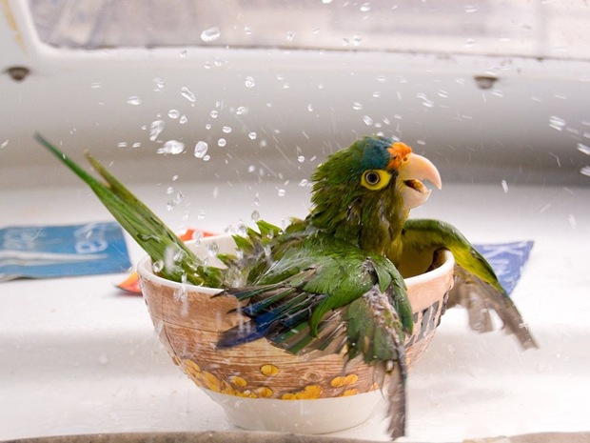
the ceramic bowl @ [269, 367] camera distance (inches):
19.7
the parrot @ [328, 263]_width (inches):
3.6
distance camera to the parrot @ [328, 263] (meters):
0.493
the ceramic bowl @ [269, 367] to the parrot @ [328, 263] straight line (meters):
0.049
